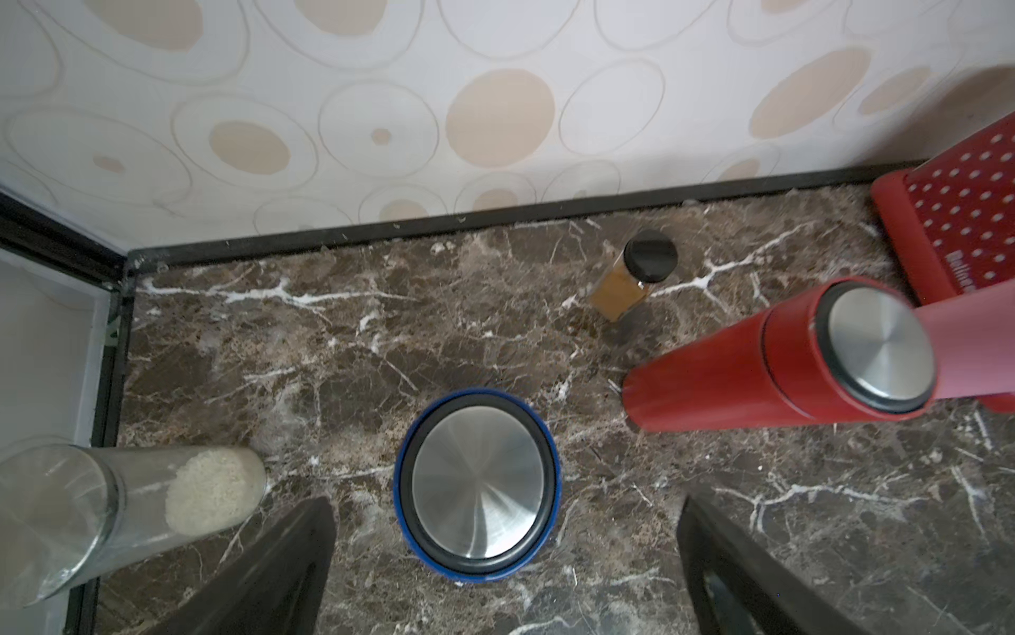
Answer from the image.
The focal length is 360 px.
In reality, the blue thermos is 6.3 cm wide.
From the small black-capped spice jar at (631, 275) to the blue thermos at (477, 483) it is 23.2 cm.
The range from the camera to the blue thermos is 13.1 cm.
